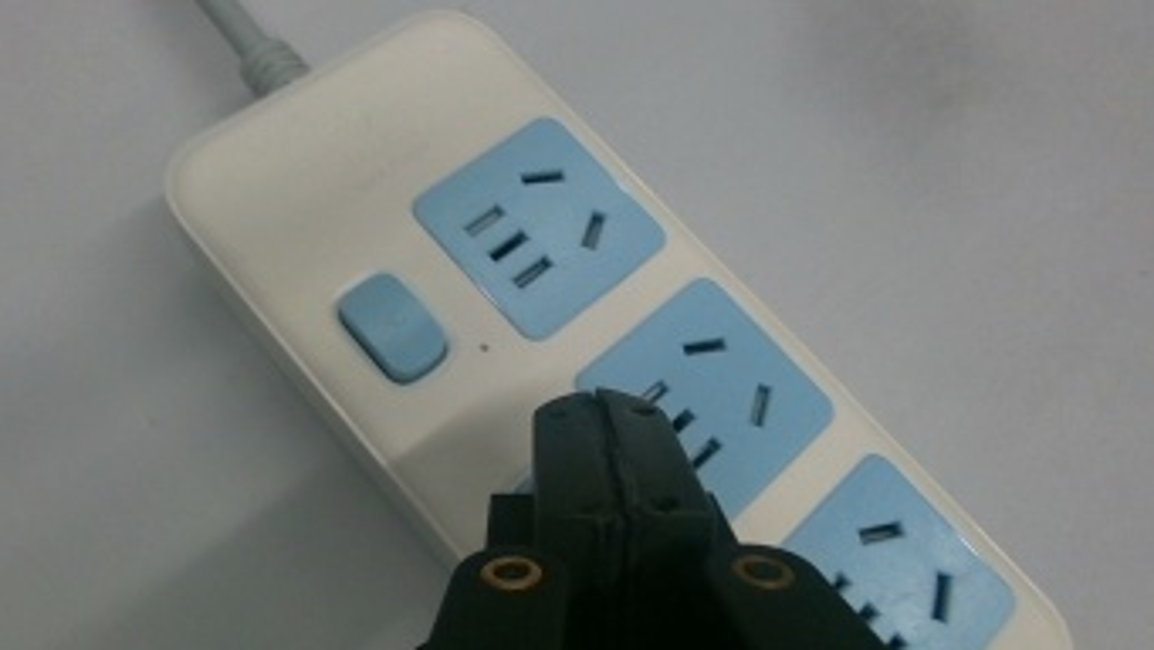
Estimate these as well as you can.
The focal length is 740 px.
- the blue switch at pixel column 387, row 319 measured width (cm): 1.2
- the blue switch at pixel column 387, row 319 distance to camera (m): 0.118
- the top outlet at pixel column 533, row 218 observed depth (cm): 12.9
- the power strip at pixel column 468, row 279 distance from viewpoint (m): 0.124
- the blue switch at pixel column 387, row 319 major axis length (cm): 1.8
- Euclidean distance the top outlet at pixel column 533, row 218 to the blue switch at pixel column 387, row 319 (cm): 3.2
